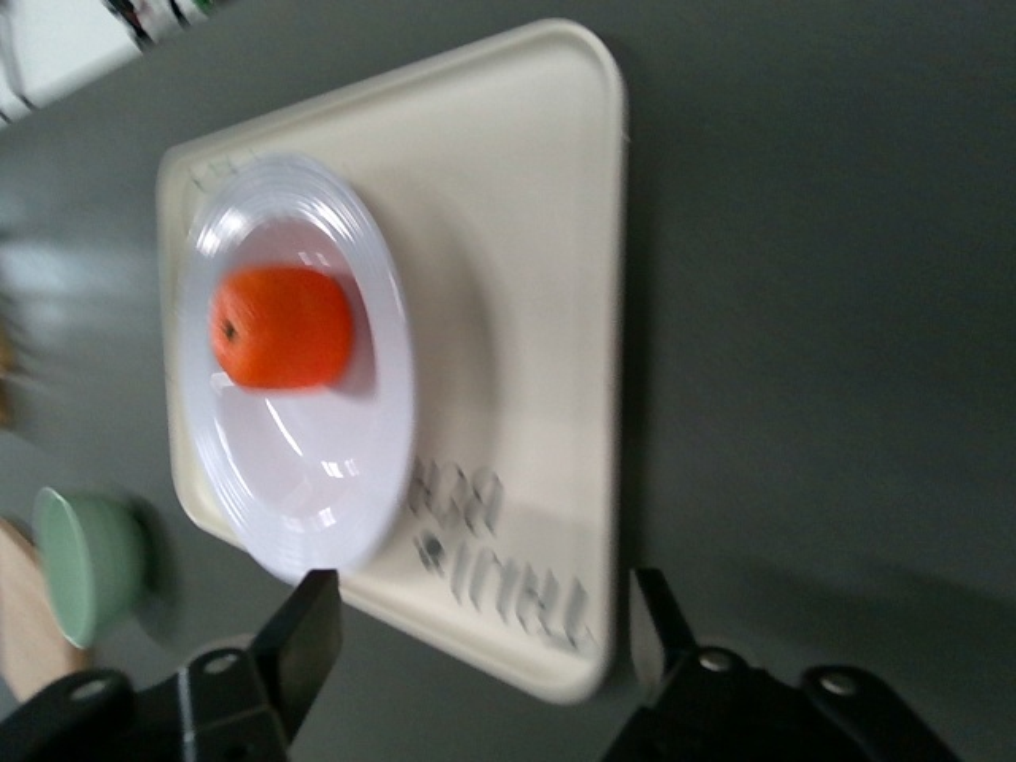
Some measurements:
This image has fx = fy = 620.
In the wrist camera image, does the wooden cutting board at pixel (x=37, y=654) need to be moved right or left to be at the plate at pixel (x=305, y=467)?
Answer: Right.
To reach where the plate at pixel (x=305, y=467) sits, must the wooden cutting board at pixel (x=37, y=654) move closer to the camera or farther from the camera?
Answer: Closer.
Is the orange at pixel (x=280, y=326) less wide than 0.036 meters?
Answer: No.
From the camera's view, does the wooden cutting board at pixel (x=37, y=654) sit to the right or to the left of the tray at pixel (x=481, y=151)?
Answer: Left.
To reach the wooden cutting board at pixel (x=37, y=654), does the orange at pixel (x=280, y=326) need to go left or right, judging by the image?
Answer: Left.
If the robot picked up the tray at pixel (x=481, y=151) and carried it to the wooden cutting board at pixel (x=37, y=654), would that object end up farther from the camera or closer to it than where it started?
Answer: Farther.
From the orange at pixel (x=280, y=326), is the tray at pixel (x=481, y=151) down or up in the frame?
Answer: Up.
